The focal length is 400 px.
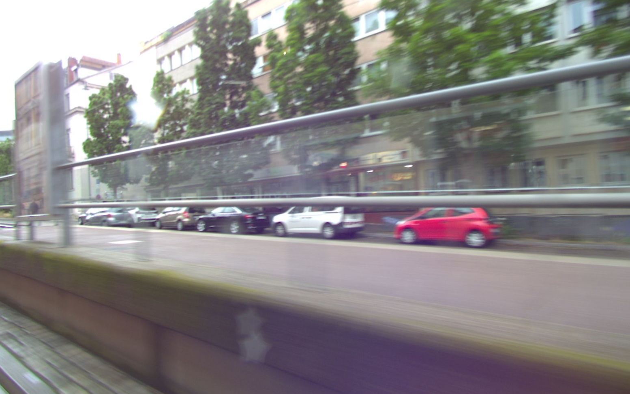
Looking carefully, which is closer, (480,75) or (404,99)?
(480,75)

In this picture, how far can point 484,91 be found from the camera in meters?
1.62

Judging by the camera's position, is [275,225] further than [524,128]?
Yes

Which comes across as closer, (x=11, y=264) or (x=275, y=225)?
(x=11, y=264)

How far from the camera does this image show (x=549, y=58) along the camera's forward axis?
1434mm

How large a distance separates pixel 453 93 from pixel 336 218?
15135 mm

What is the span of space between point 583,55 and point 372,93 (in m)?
0.75

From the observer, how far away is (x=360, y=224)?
57.1 ft

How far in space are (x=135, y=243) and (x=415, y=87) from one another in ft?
13.8

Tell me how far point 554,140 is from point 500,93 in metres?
18.8

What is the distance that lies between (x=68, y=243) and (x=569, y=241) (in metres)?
14.4

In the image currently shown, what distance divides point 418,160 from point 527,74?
52cm

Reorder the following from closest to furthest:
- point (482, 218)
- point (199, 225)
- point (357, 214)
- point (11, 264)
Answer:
point (11, 264), point (482, 218), point (357, 214), point (199, 225)

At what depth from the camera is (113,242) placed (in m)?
4.92

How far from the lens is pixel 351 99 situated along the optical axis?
70.2 inches

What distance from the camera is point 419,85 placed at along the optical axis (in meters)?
1.72

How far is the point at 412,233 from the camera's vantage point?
1477 cm

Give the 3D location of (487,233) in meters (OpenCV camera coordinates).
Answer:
(5.49, 1.14, 13.11)

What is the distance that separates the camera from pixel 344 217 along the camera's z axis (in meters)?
16.7

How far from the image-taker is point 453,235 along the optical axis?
13.8 metres

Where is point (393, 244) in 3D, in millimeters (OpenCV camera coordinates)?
(762, 451, 3963)

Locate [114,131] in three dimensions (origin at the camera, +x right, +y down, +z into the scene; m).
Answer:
(-17.23, -5.47, 34.05)

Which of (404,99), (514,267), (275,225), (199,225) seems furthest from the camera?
(199,225)
